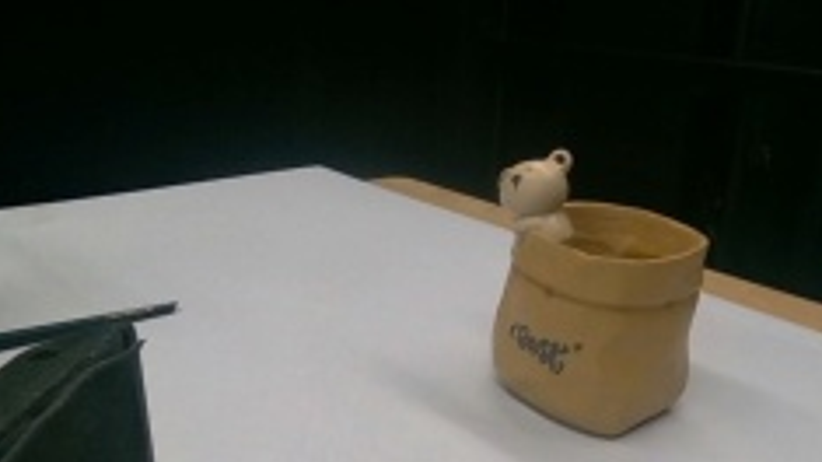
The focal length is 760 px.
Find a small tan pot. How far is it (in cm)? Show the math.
Location: (596, 302)
Edge pixels: (502, 302), (688, 333)
Size in the image = √((688 - 502)² + (333 - 302)²) = 189 px
True size ≈ 7.6 cm
Depth = focal length · true size / size in the image = 760 · 7.6 / 189 = 30.6 cm
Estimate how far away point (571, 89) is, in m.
1.552
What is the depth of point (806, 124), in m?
1.978
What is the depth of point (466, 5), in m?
1.549
